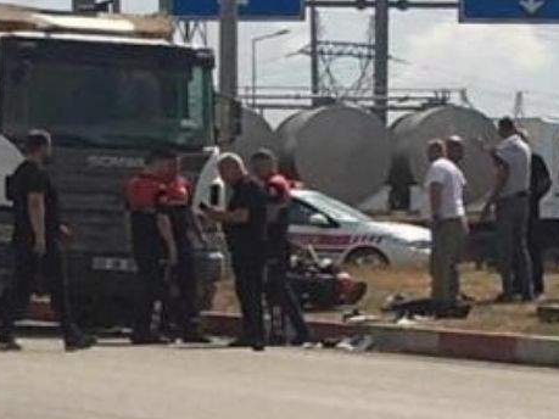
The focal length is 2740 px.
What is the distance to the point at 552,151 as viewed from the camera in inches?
1948

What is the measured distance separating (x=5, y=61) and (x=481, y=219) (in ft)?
36.2

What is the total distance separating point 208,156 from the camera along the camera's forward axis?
27.6 meters

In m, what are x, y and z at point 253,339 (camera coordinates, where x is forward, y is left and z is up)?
(24.50, 0.23, -1.16)

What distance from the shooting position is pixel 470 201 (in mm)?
50708

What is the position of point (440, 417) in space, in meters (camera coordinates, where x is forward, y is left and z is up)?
(17.38, -1.02, -1.32)

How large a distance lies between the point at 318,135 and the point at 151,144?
982 inches

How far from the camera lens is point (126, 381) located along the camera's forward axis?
20.0m

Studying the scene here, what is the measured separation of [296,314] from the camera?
2531 centimetres

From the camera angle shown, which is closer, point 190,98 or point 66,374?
point 66,374

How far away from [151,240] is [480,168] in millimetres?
26640

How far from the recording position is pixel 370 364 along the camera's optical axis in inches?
908

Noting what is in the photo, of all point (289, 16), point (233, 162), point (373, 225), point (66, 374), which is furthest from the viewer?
point (289, 16)

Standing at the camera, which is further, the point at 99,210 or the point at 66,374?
the point at 99,210

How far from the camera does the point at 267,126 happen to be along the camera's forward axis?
174 feet

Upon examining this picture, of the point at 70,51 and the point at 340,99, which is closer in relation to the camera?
the point at 70,51

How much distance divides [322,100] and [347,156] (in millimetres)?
4395

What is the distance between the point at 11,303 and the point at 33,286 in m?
1.22

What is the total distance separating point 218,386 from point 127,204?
20.2ft

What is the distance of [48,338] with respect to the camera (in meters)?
26.9

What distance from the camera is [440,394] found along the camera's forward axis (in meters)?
19.5

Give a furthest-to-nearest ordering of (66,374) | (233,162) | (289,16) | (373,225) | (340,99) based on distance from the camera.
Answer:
1. (340,99)
2. (289,16)
3. (373,225)
4. (233,162)
5. (66,374)

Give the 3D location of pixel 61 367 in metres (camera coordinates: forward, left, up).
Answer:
(21.62, 1.71, -1.24)
